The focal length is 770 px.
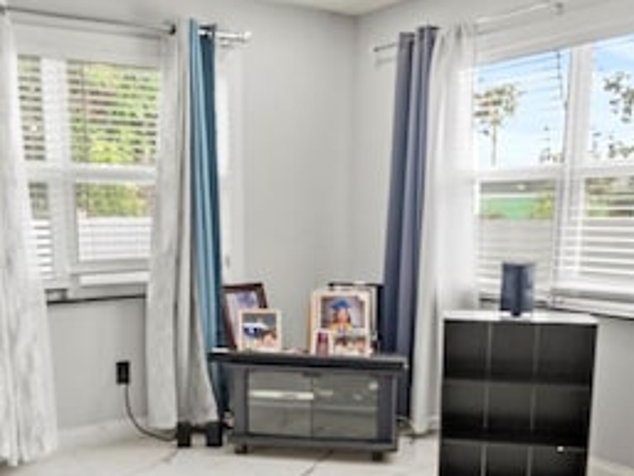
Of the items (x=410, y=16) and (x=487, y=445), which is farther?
(x=410, y=16)

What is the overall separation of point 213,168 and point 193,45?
0.57 meters

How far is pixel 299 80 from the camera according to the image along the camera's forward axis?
13.9 ft

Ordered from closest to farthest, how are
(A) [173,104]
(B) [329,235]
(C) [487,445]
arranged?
(C) [487,445] < (A) [173,104] < (B) [329,235]

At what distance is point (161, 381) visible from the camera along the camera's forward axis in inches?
143

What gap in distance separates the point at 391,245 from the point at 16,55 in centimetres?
196

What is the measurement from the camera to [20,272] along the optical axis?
3.20 m

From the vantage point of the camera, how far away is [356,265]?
14.5ft

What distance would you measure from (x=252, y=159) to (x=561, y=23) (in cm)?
160

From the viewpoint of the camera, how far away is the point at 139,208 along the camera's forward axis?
3741 millimetres

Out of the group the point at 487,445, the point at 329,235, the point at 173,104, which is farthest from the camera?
the point at 329,235

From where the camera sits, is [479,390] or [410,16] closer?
[479,390]

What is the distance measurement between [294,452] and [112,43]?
6.88 feet

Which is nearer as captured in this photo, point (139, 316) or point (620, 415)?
point (620, 415)

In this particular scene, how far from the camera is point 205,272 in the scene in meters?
3.71

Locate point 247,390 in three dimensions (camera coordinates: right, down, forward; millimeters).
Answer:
(-331, 729, 3553)

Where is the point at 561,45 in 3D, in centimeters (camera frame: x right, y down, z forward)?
(101, -79, 338)

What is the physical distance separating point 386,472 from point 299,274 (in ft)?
4.38

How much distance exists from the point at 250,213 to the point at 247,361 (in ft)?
2.96

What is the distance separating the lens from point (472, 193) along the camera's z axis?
3.74 meters

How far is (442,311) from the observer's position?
3734 mm

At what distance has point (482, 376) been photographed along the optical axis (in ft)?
10.2

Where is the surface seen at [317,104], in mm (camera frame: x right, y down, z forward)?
(-11, -712, 4303)
